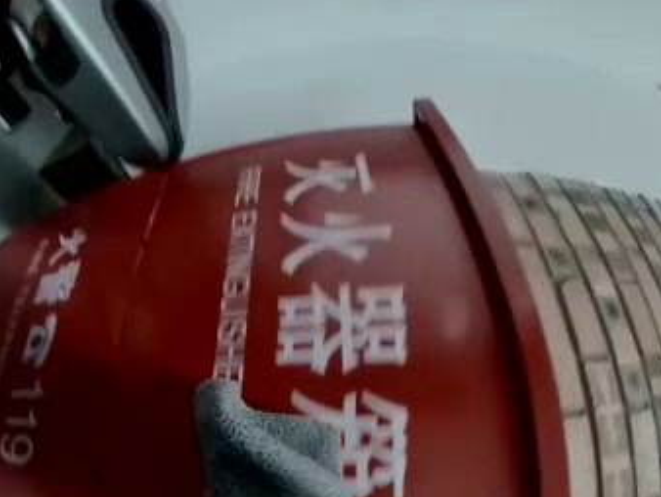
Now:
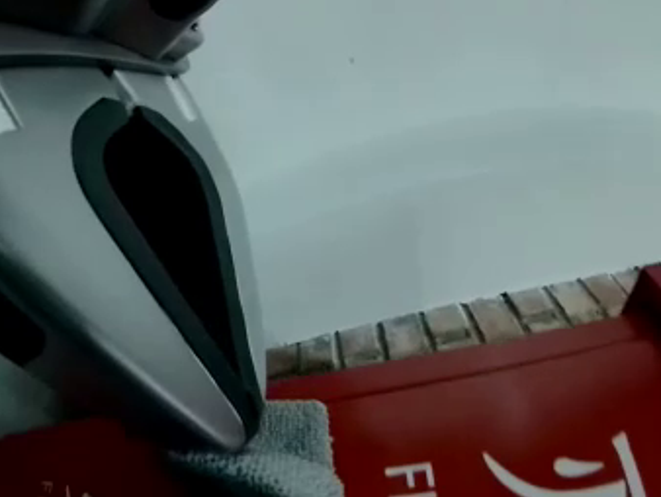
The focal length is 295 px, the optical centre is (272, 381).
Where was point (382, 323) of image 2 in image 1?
hidden
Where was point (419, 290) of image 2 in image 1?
hidden
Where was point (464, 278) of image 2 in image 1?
hidden
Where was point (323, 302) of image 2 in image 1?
hidden
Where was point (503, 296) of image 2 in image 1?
hidden
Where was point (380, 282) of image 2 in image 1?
hidden
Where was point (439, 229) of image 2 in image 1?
[344, 114]
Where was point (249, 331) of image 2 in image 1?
[181, 105]
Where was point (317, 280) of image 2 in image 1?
hidden
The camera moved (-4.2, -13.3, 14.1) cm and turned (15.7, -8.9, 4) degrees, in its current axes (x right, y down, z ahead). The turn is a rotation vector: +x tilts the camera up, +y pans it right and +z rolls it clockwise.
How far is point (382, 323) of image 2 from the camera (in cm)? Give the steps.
In image 1: hidden, so can't triangulate
Estimated depth: about 38.9 cm
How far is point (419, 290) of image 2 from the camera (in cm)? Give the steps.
In image 1: hidden, so can't triangulate
Estimated depth: about 34.7 cm
